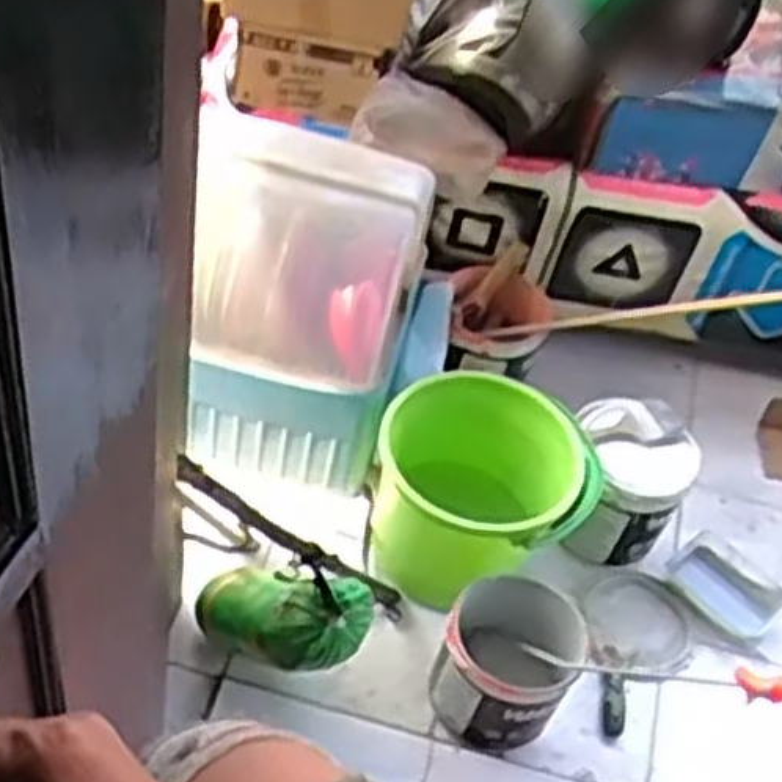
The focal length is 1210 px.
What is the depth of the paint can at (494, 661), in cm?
162.8
